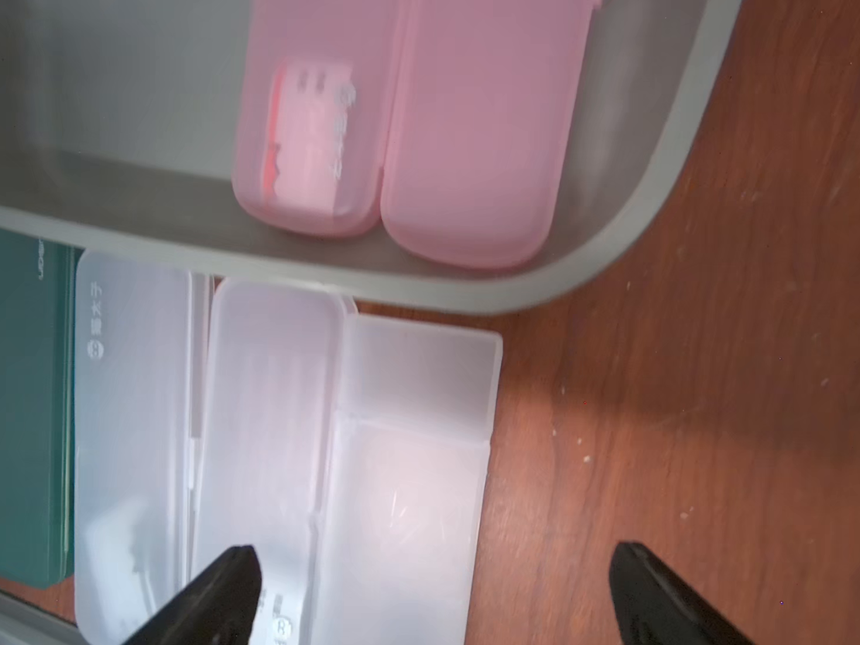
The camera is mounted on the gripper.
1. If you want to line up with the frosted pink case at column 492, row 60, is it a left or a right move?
right
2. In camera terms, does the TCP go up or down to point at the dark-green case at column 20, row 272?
up
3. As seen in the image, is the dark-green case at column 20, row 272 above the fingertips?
yes
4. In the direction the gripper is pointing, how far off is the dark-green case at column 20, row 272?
14.3 cm
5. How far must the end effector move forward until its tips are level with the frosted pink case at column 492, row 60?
12.2 cm
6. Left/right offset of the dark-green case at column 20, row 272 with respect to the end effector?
left: 23.0 cm
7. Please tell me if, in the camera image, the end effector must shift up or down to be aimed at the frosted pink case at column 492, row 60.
up
